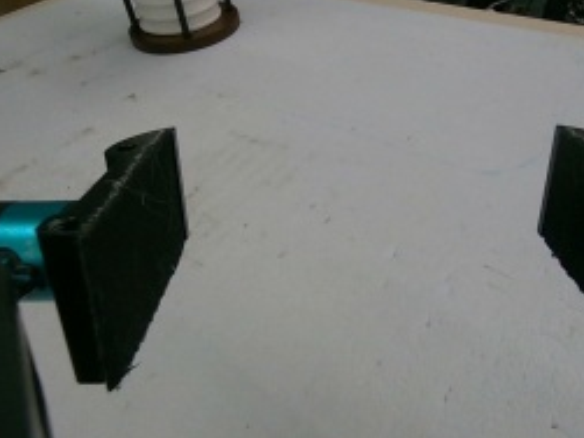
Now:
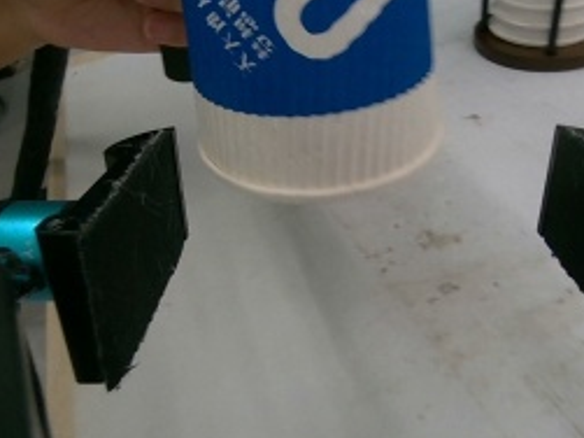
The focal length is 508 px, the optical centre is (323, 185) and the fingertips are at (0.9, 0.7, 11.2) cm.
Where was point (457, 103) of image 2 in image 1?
[120, 89]
